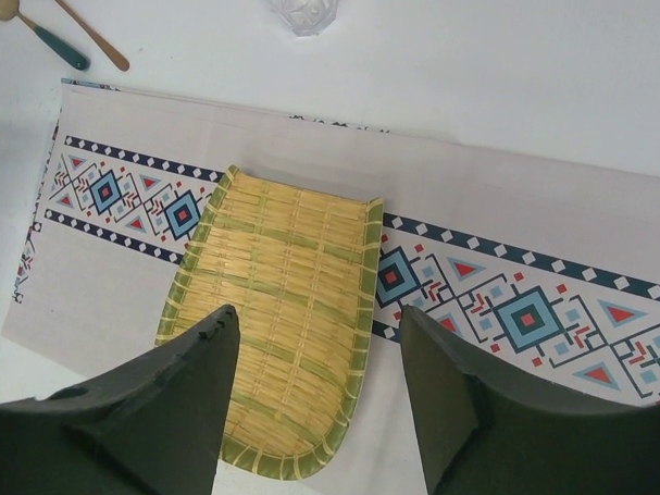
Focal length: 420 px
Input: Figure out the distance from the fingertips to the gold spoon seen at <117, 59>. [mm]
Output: 395 millimetres
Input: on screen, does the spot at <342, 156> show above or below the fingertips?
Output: above
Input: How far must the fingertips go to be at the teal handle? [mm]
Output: 424 millimetres
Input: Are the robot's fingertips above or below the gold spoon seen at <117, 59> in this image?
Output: below
